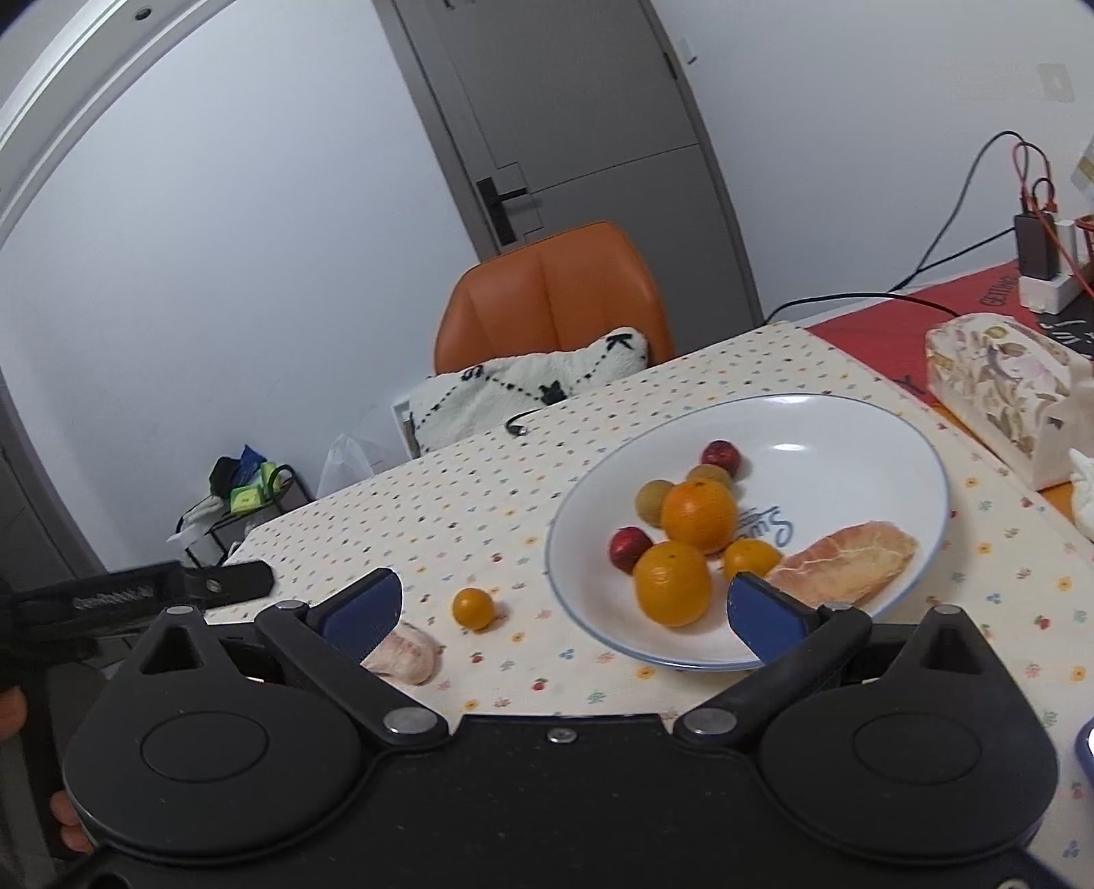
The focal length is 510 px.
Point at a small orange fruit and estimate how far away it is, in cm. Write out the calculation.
Pixel: (670, 572)
Opposite edges: (636, 593), (710, 575)
Size in the image = sqrt((710 - 636)**2 + (593 - 575)**2) = 76 px
Actual size ~ 3.4 cm
Depth = focal length * actual size / size in the image = 510 * 3.4 / 76 = 22.8 cm
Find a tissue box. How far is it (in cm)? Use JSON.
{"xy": [985, 393], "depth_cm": 22.5}
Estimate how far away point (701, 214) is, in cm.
161.0
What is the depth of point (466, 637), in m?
0.28
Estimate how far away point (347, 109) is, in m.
1.36
